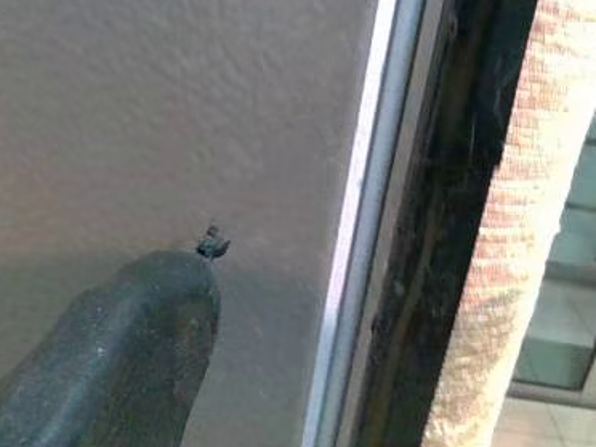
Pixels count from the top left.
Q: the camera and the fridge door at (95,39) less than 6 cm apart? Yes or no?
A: no
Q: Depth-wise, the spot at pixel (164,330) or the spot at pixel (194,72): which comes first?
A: the spot at pixel (164,330)
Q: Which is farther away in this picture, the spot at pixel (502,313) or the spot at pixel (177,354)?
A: the spot at pixel (502,313)
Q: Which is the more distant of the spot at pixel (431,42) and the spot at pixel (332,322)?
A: the spot at pixel (332,322)
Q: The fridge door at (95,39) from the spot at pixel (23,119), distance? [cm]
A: 1.8 cm
